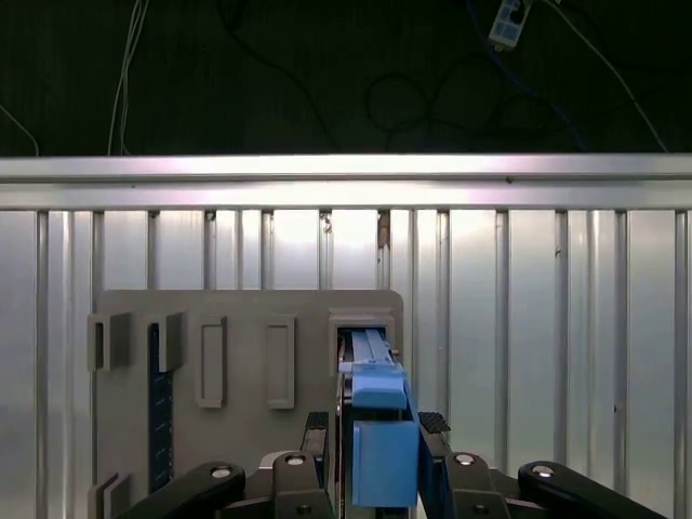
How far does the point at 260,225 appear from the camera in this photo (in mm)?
296

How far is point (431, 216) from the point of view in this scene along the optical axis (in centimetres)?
29.3

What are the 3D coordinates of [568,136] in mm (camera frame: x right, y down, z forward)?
(580, -334, 1100)

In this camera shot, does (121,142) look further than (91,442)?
Yes

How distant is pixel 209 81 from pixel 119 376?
1037 mm

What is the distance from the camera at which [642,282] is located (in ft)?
0.94

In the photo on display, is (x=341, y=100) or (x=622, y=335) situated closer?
(x=622, y=335)

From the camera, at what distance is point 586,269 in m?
0.29

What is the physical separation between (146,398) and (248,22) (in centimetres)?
114.5

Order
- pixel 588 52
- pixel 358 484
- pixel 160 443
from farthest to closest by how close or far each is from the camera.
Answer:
pixel 588 52
pixel 160 443
pixel 358 484

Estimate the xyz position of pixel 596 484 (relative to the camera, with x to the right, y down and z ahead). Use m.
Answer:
(0.061, 0.053, 0.102)

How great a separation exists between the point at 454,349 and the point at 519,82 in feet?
3.43

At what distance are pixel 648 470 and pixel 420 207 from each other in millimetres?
236

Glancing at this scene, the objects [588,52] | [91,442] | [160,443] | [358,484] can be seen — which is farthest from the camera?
[588,52]

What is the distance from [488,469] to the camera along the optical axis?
0.11m

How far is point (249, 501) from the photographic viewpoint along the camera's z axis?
102 mm

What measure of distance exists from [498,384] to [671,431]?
0.12m

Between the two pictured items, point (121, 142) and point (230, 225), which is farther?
point (121, 142)

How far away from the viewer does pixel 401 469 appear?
0.13 meters

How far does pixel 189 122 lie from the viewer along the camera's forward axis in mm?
1134

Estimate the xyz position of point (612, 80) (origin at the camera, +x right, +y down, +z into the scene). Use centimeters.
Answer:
(69.6, -48.1, 109.9)

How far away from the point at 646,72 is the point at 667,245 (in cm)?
110.0

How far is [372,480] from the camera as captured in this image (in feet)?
0.43
